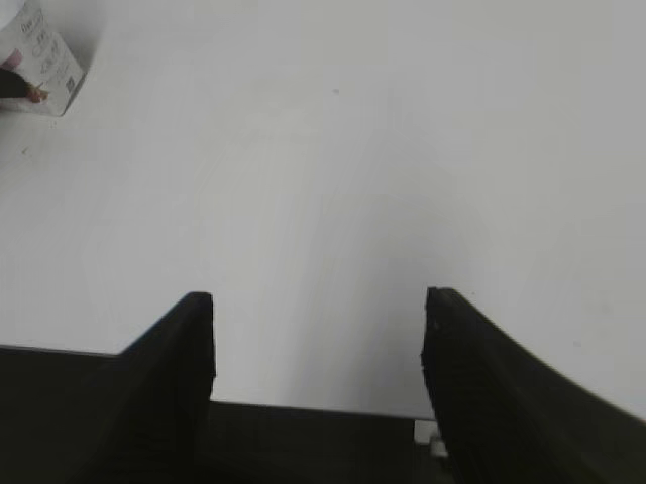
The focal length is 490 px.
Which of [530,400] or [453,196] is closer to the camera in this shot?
[530,400]

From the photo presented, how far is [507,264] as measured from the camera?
36.3 cm

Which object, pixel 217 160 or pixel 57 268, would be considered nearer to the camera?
pixel 57 268

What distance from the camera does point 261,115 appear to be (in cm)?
42.9

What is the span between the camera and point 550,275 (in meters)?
0.358

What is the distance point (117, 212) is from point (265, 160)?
0.122m

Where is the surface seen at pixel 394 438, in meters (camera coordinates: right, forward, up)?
(0.044, 0.318, -0.137)

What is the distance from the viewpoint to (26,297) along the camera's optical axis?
0.359 metres

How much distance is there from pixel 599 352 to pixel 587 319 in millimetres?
23

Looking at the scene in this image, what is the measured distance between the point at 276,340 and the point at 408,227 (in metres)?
0.129

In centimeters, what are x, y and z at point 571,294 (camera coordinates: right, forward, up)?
(17.4, 35.2, -5.0)

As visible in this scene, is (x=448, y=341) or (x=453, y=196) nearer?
(x=448, y=341)

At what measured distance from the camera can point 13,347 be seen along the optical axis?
0.345 meters

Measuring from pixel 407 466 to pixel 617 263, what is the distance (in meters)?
0.208

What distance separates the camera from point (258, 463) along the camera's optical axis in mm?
311

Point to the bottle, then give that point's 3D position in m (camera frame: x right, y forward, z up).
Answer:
(40, 56), at (-0.214, 0.375, 0.125)

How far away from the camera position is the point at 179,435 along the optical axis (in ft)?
0.313

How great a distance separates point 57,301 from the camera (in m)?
0.357
